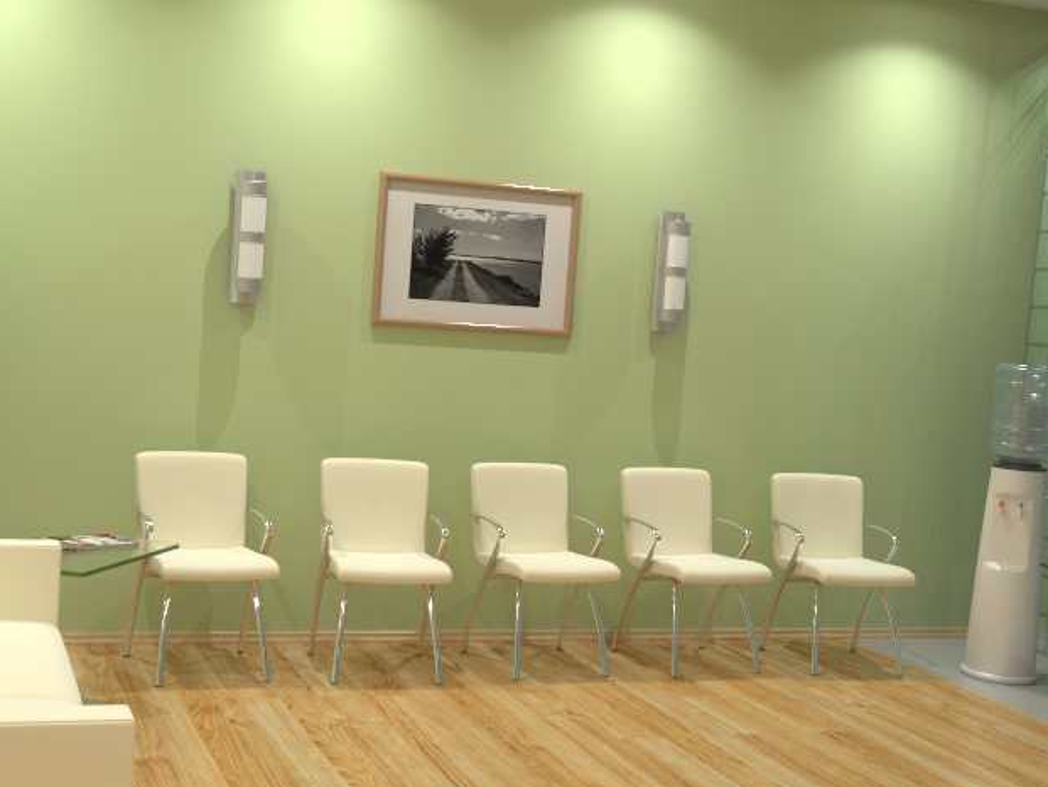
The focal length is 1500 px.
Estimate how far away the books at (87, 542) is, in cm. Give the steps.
Edge pixels: (45, 539), (138, 545)
Real size ≈ 34.9 cm
Size in pixels = √((138 − 45)² + (545 − 539)²) = 93 px
Distance = focal length × real size ÷ size in pixels = 1500 × 34.9 ÷ 93 = 562.9 cm
